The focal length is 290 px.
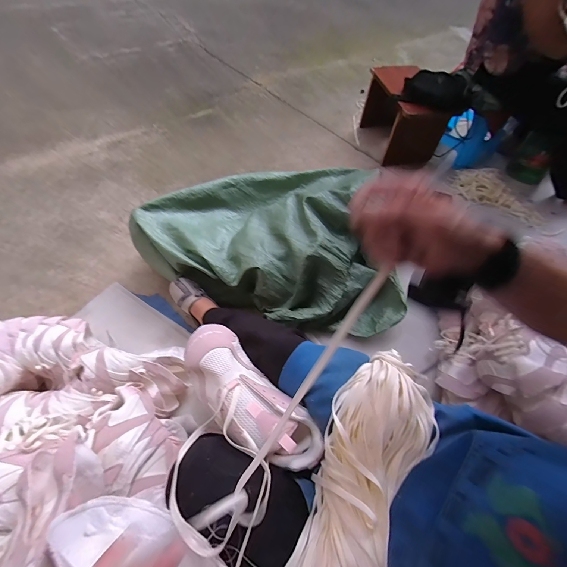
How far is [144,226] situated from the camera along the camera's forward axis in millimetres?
819

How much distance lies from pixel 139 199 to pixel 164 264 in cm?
56.3

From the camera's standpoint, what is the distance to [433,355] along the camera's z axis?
0.81 m

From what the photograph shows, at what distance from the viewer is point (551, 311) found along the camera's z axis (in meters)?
0.29

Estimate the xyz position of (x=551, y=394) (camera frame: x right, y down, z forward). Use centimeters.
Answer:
(49.0, 20.2, 52.5)

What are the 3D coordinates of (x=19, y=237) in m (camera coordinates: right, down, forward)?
(-1.000, -0.176, 1.088)

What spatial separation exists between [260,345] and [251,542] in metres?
0.27

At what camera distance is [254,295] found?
0.84m

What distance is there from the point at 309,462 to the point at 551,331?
1.099ft

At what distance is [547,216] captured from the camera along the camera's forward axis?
1.24 m

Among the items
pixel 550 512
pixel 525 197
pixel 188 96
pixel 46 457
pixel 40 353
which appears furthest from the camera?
pixel 188 96

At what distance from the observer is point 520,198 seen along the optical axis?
4.211 ft

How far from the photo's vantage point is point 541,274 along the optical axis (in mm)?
269

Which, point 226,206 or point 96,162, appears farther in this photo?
point 96,162

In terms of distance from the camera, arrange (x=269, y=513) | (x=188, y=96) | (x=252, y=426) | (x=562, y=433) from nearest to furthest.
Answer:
(x=269, y=513) → (x=252, y=426) → (x=562, y=433) → (x=188, y=96)

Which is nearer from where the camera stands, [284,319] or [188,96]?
[284,319]

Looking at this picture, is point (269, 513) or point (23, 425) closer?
point (269, 513)

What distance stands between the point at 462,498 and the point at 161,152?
165.7cm

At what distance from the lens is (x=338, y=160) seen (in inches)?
57.11

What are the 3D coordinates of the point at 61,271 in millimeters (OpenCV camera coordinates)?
(-777, -42, 1004)

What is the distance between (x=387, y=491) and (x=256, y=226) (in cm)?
72.2

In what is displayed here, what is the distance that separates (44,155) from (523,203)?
2.28m

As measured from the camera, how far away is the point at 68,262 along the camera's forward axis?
3.368 ft
